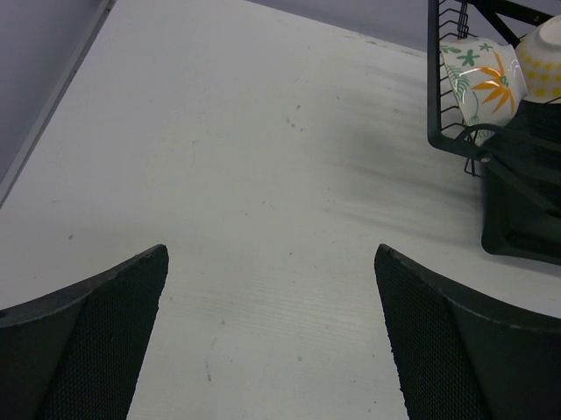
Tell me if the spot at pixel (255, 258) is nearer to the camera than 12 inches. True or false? False.
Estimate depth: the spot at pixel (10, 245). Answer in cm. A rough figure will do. Looks like 36 centimeters.
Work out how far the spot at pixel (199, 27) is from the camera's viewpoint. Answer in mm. It's roughly 527 millimeters from the lens.
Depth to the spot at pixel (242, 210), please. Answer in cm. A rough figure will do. I'd estimate 42 centimeters.
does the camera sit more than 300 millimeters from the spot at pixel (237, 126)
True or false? True.
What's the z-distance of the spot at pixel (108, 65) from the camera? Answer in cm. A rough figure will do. Approximately 47 centimeters.
